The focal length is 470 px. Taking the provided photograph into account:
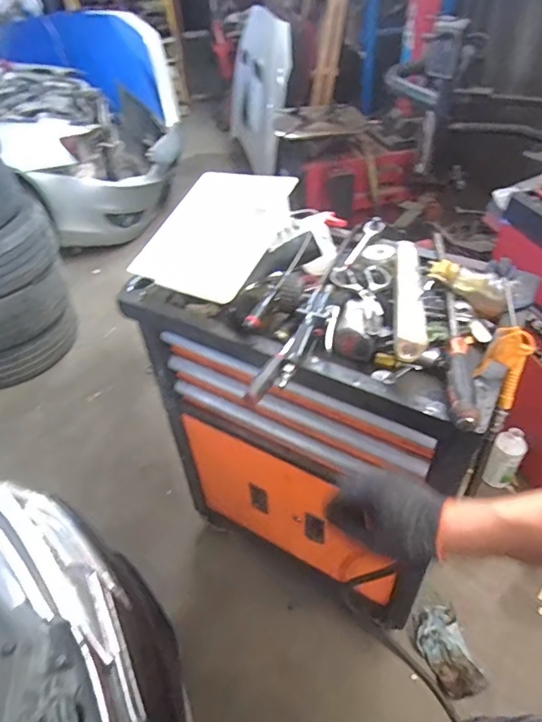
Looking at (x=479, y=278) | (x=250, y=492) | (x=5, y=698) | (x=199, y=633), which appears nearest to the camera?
(x=5, y=698)

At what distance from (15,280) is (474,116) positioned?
2.31 meters

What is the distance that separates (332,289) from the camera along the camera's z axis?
0.88 m

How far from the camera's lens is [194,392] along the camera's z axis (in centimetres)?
107.6

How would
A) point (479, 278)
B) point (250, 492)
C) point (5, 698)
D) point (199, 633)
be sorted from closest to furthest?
1. point (5, 698)
2. point (479, 278)
3. point (250, 492)
4. point (199, 633)

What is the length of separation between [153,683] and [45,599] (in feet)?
0.88

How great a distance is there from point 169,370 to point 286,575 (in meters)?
0.88

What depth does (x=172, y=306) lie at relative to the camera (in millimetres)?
937

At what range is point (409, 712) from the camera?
125.7cm

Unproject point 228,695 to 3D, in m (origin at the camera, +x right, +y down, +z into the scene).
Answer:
(-0.121, 0.946, 1.330)

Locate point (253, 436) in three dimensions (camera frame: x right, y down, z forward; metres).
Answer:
(-0.039, 0.168, 1.048)

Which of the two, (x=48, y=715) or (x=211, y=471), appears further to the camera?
(x=211, y=471)

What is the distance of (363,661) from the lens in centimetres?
136.5

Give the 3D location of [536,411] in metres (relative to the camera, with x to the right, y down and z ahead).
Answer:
(0.892, 0.171, 1.580)

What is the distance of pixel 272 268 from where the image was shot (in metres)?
0.93

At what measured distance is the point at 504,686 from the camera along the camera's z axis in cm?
125.7

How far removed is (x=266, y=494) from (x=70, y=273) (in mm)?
1914

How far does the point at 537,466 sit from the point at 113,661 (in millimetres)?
1524

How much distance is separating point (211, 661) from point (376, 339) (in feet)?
3.76

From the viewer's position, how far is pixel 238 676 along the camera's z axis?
4.480 feet

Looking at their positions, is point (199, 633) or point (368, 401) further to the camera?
point (199, 633)

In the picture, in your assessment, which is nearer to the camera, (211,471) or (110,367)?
(211,471)

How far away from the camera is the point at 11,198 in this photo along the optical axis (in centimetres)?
196.3
